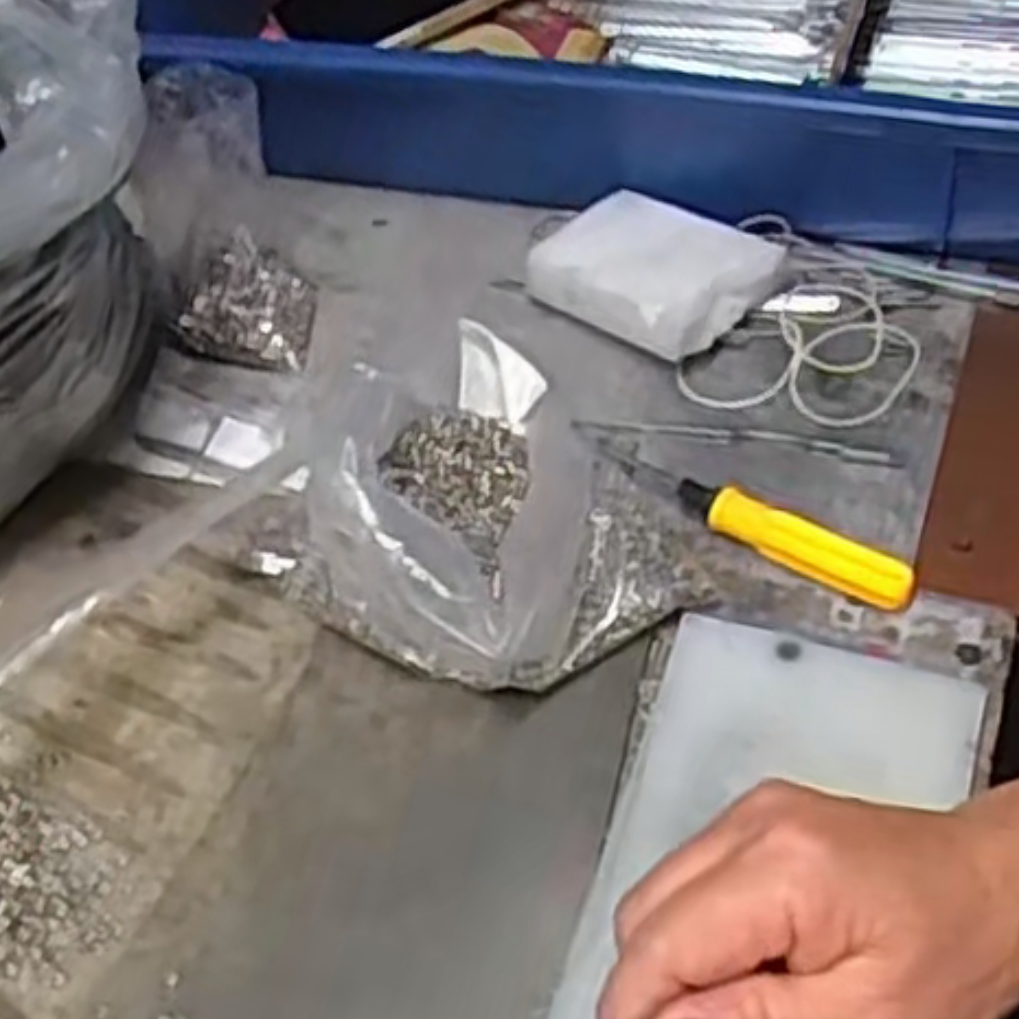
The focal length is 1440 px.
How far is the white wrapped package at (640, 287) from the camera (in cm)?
56.2
